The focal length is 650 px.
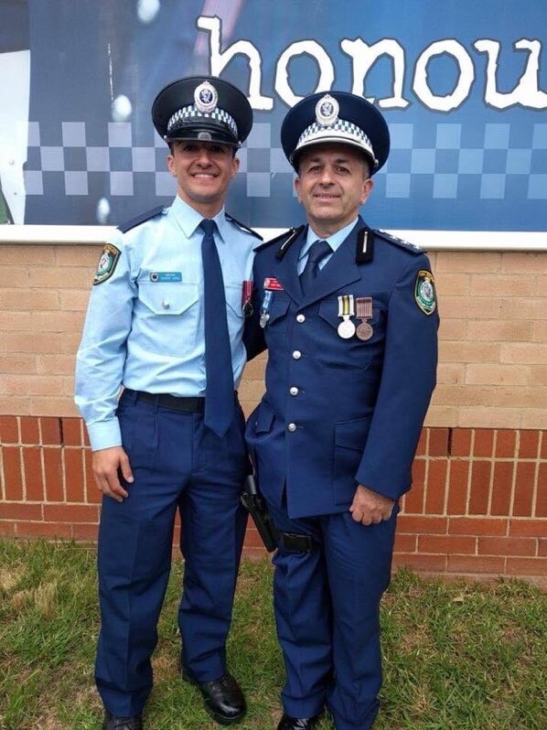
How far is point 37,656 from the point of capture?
2.50 m

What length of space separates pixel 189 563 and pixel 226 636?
0.31m

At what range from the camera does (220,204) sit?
6.92 ft

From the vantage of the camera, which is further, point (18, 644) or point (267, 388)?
point (18, 644)

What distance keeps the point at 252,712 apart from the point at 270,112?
2354mm

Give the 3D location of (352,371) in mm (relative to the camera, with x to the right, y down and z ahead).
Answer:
(231, 20, 1911)

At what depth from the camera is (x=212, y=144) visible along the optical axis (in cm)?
198

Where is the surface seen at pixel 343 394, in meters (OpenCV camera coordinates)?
(0.21, 0.09, 1.92)

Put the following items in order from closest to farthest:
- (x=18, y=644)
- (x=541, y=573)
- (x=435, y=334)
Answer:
1. (x=435, y=334)
2. (x=18, y=644)
3. (x=541, y=573)

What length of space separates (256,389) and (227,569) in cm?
102

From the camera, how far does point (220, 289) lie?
6.70 feet

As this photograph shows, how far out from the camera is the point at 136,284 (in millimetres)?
2037

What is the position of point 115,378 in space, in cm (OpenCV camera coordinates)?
(-49, 4, 204)

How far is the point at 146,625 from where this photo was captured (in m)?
2.12

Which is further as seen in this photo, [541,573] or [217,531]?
[541,573]

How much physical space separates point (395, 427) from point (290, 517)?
0.43 m

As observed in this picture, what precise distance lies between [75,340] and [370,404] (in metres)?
1.64

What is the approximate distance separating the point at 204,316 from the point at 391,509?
821mm

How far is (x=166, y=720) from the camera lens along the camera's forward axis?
2.23m

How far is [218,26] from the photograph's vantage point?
9.01 ft

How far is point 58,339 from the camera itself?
304cm

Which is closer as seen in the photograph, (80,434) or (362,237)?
(362,237)

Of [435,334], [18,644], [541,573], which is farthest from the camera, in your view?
[541,573]
